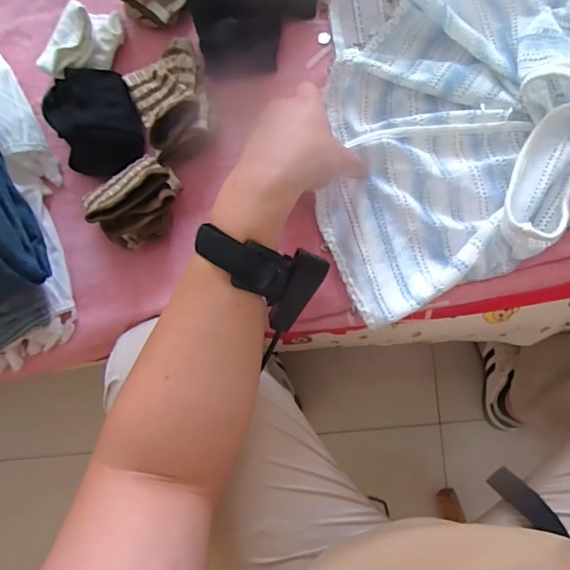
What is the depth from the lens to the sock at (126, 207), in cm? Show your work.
Edges: (90, 223), (170, 168)
Real span across the line of sight ≈ 9.6 cm
Apparent span = √((170 - 90)² + (223 - 168)²) = 97 px
Focal length ≈ 440 px
Distance = focal length · real span / apparent span = 440 · 9.6 / 97 = 43.5 cm
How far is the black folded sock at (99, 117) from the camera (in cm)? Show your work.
Edges: (67, 68), (121, 171)
Real span across the line of sight ≈ 12.1 cm
Apparent span = √((121 - 67)² + (171 - 68)²) = 116 px
Distance = focal length · real span / apparent span = 440 · 12.1 / 116 = 45.9 cm
